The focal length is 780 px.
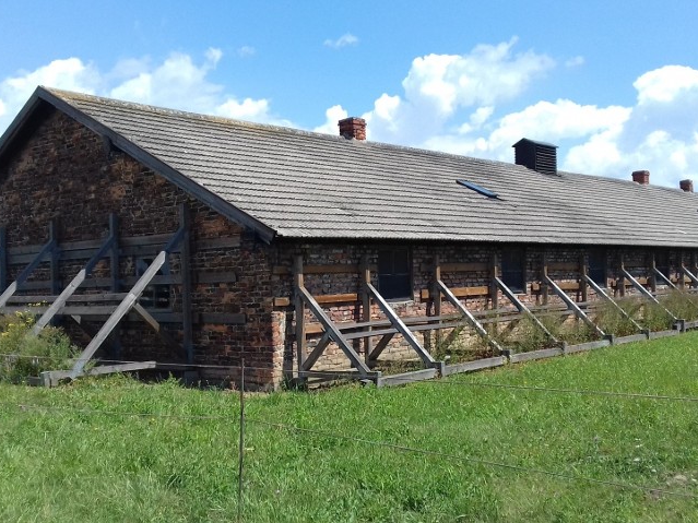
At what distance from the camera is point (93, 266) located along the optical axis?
14673mm

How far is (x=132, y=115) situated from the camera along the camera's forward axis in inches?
633

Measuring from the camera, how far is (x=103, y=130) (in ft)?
47.9

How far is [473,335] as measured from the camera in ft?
51.9

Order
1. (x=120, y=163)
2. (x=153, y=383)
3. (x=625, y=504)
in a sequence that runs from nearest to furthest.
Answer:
(x=625, y=504) → (x=153, y=383) → (x=120, y=163)

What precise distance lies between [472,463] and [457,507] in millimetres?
1035

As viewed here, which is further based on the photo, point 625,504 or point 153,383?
point 153,383

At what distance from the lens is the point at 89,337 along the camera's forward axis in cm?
1556

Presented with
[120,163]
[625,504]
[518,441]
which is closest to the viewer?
[625,504]

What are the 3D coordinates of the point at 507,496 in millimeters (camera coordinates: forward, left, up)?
(6013, -1232, -1827)

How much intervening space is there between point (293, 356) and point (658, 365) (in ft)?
19.2

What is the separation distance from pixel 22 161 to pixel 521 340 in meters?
11.5

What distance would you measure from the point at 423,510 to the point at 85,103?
41.4ft

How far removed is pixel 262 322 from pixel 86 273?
407cm

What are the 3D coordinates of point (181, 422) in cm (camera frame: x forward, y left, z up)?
(880, 189, -181)

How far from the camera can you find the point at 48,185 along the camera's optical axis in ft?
54.3

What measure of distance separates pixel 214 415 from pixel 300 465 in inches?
99.4

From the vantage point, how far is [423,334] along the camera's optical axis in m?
15.0

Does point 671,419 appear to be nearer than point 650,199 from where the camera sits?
Yes

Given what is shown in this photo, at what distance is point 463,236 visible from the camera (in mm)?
15358

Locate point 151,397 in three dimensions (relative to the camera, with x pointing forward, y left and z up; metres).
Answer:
(10.44, 2.64, -1.83)

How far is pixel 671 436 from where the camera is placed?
24.7 ft

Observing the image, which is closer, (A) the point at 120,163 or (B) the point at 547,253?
(A) the point at 120,163
